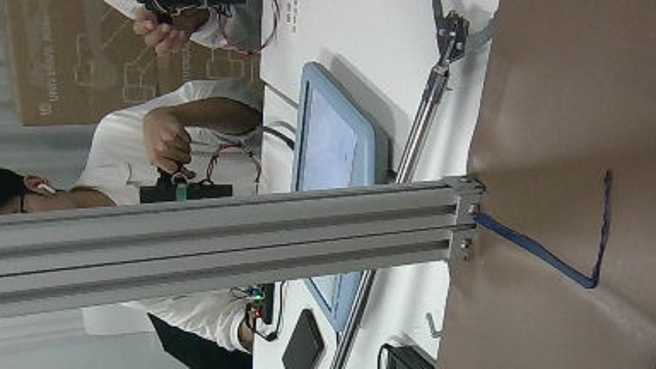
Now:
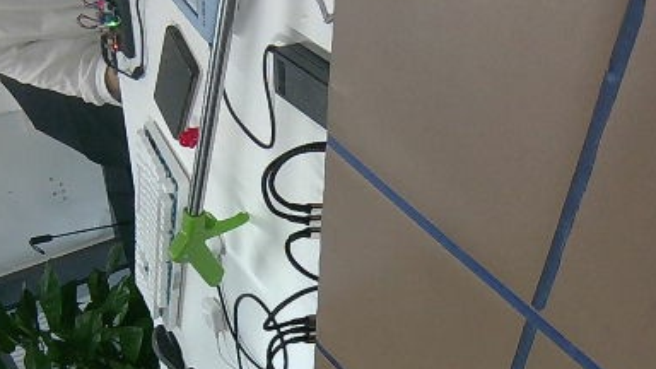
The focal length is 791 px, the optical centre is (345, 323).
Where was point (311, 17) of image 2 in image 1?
[422, 330]
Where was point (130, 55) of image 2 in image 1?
[267, 322]
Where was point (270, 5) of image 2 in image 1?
[390, 314]
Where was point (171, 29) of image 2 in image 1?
[306, 312]
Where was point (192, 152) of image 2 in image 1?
out of view
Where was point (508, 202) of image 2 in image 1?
out of view
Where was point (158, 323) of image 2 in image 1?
out of view
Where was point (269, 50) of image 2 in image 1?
[384, 347]
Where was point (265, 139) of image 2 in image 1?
out of view
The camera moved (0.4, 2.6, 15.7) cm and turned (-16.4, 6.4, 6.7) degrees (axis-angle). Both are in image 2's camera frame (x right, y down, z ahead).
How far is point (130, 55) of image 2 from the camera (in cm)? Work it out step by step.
In image 1: (267, 322)
Lens distortion: small
Without the rotation = (267, 322) rotated by (16.4, -6.4, -6.7) degrees = (157, 103)
Shift in y = 103 - 55 = 48 px
Pixels from centre = 103 - 323 = -220 px
Depth = (focal length * move down - pixels from centre * move ahead) / shift = (791 * 2.6 - (-220) * 15.7) / 48 = (2056.6 - (-3454)) / 48 = 5510.6 / 48 = 114.8 cm
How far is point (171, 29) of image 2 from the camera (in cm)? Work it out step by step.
In image 1: (306, 312)
Lens distortion: small
Without the rotation = (306, 312) rotated by (16.4, -6.4, -6.7) degrees = (197, 87)
Shift in y = 87 - 29 = 58 px
Pixels from centre = 87 - 323 = -236 px
Depth = (focal length * move down - pixels from centre * move ahead) / shift = (791 * 2.6 - (-236) * 15.7) / 58 = (2056.6 - (-3705.2)) / 58 = 5761.8 / 58 = 99.3 cm
